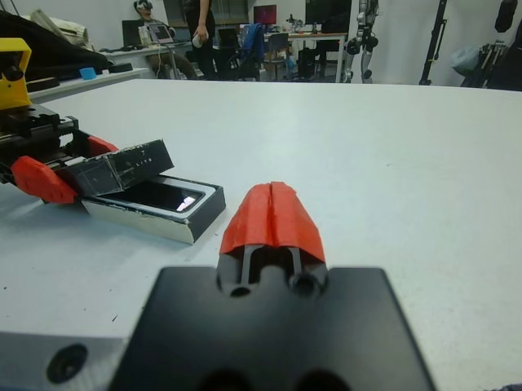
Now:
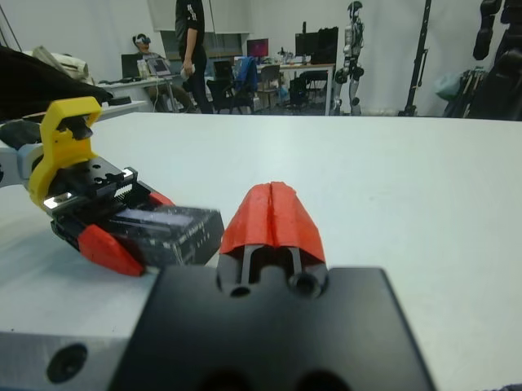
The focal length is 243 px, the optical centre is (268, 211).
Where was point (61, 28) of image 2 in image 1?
out of view
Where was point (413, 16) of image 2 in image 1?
out of view
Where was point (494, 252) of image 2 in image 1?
out of view
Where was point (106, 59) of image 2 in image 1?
[106, 25]
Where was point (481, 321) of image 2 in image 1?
out of view
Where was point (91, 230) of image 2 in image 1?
moved
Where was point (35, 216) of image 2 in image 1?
hidden
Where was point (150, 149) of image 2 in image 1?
[149, 117]
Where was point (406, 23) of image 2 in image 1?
out of view
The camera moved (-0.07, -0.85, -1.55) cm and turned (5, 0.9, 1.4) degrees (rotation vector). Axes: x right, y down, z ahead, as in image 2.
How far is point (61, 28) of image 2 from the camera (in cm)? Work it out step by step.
Match in image 1: out of view, so can't triangulate
Estimated depth ≈ 201.2 cm
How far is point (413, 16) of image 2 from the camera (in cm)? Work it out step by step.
Match in image 1: out of view, so can't triangulate
Estimated depth ≈ 203.2 cm
